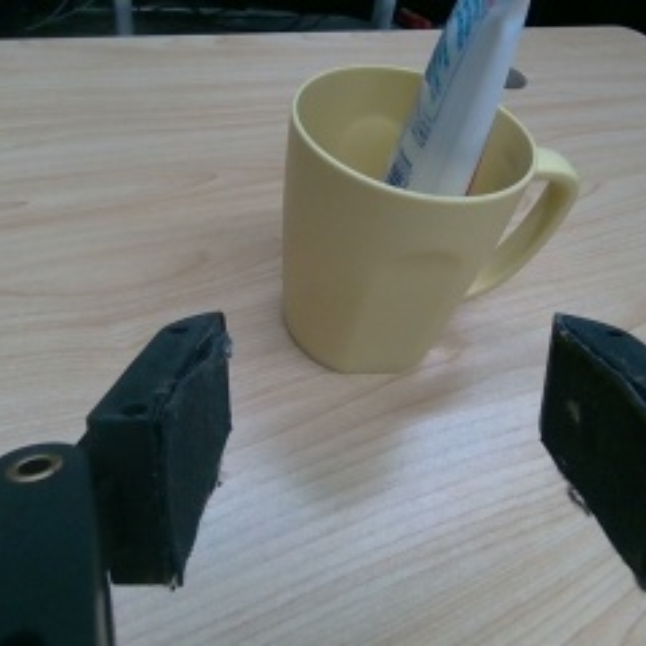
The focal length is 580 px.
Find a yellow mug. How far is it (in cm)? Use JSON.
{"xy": [391, 248], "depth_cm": 18.8}
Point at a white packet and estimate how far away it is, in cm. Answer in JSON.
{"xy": [437, 157], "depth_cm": 18.5}
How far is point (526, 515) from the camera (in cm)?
22.2
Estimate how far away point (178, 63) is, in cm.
40.5
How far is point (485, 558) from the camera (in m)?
0.208
